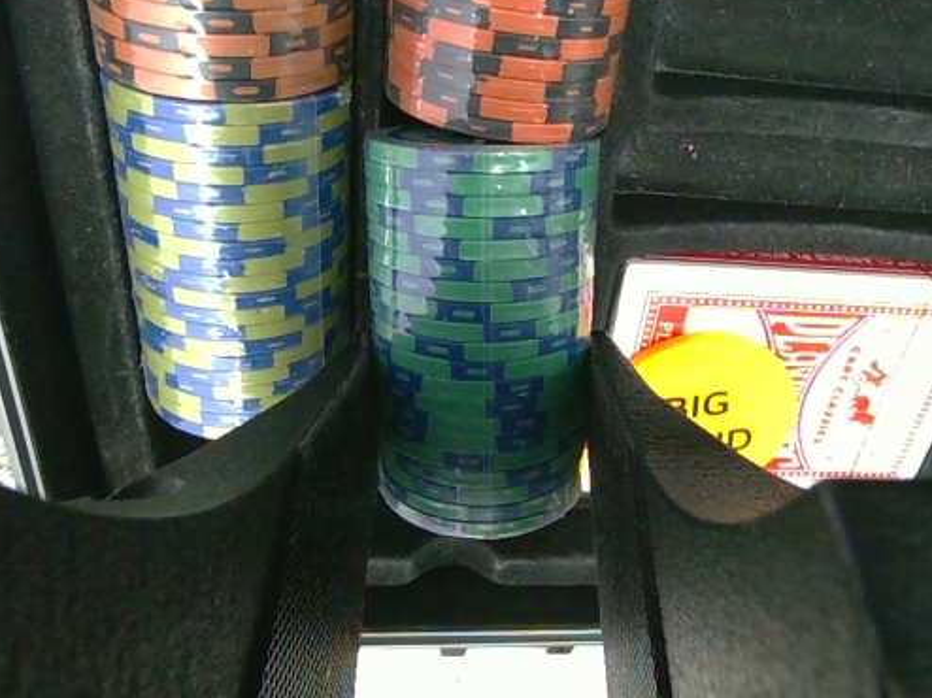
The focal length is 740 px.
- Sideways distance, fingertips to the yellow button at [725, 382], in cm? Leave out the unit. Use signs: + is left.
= -5.3
